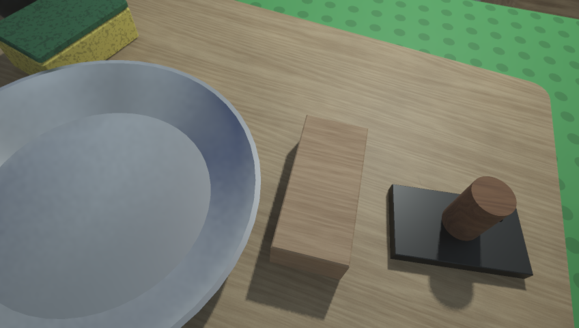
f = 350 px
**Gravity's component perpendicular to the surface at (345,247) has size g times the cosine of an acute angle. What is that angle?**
Approx. 0 degrees.

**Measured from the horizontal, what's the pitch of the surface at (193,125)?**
Approx. 33 degrees.

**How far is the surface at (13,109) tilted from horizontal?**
Approx. 36 degrees.

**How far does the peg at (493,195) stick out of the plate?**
Approx. 3.9 cm.

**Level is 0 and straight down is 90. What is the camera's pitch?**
Approx. 57 degrees.

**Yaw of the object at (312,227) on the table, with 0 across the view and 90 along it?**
Approx. 77 degrees.

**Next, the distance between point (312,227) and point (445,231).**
Approx. 9.2 cm.

